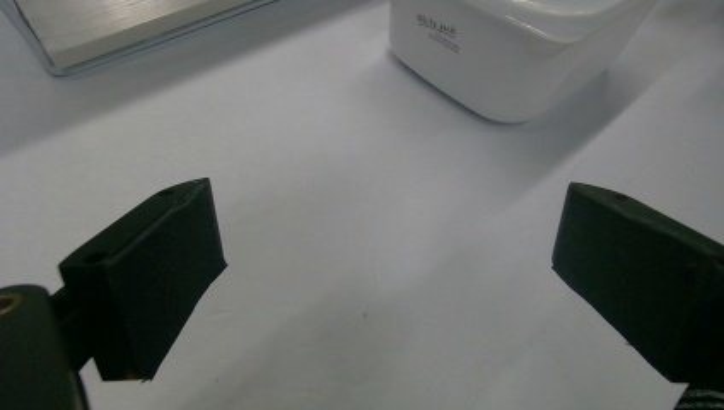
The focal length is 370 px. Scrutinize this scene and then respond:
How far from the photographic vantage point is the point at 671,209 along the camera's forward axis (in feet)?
0.549

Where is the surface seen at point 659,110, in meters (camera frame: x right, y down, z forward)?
(0.169, -0.054, 0.209)

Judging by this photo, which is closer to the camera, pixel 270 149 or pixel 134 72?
pixel 270 149

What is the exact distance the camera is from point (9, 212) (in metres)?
0.157

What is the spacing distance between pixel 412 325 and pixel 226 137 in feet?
0.418

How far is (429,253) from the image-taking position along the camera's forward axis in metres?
0.151

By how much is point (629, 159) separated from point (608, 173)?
17 millimetres

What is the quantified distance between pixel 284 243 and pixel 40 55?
0.185 metres

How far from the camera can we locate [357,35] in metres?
0.243

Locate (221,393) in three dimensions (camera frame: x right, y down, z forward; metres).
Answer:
(-0.046, 0.061, 0.119)

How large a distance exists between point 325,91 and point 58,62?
0.146 m

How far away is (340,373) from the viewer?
0.124 meters

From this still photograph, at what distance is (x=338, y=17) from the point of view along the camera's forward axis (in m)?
0.254

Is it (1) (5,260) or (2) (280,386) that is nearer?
(2) (280,386)

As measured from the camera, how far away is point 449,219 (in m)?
0.162

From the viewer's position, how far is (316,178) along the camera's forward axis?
0.173m

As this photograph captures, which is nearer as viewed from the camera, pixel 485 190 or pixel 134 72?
pixel 485 190
